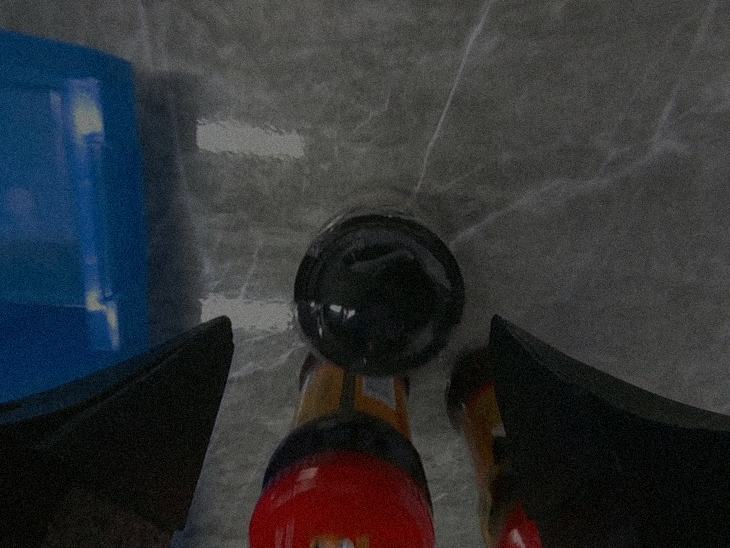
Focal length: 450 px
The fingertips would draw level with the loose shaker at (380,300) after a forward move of 1 centimeter.
